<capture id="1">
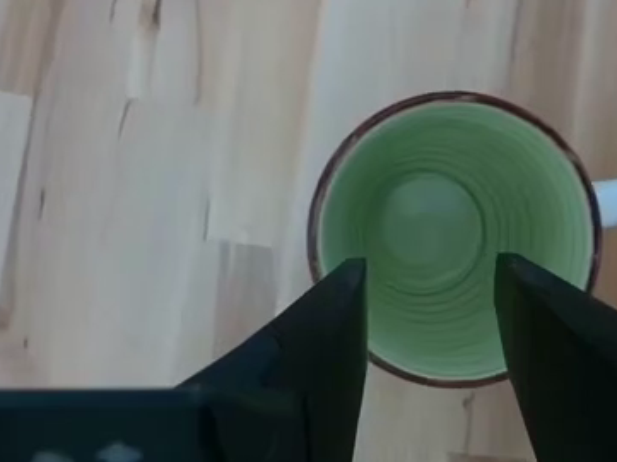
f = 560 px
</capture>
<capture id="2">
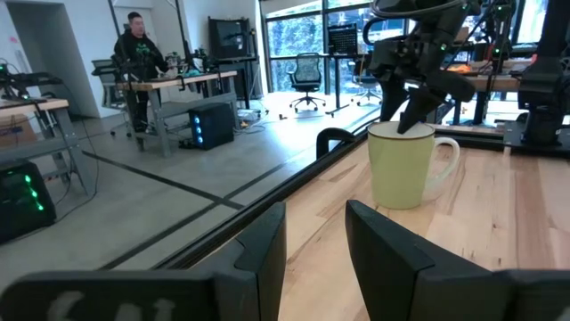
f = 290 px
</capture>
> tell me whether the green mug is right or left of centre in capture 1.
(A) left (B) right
B
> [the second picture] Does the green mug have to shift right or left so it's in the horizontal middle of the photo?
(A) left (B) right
A
